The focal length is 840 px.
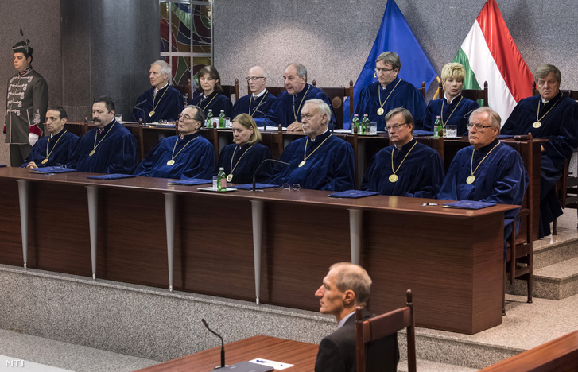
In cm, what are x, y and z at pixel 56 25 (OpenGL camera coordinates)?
(-307, 212, -1103)

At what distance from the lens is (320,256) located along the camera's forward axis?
514 cm

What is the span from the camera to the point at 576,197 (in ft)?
22.5

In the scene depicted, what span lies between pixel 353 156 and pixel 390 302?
1599 mm

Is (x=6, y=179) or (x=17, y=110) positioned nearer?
(x=6, y=179)

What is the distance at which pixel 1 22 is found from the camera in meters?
10.4

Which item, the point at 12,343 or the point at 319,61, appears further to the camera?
the point at 319,61

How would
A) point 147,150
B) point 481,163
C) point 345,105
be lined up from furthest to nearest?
point 345,105 → point 147,150 → point 481,163

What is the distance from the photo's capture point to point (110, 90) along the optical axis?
1073 centimetres

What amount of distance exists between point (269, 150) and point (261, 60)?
466 centimetres

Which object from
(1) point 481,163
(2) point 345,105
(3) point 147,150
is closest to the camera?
(1) point 481,163

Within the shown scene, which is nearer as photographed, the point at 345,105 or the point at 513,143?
the point at 513,143

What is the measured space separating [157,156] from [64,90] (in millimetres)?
4004

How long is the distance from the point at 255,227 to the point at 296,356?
1891 millimetres

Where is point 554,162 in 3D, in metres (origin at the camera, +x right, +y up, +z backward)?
(2.10, 0.19, -6.61)

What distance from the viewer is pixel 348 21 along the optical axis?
10352mm

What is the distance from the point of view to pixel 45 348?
5859 millimetres

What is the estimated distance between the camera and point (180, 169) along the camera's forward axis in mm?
7004

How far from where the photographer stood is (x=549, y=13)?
873cm

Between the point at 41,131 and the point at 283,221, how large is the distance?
4762 mm

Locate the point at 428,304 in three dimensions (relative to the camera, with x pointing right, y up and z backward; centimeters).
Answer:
(79, -66, -470)

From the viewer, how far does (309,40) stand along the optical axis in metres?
10.7

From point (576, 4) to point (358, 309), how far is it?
22.8 feet
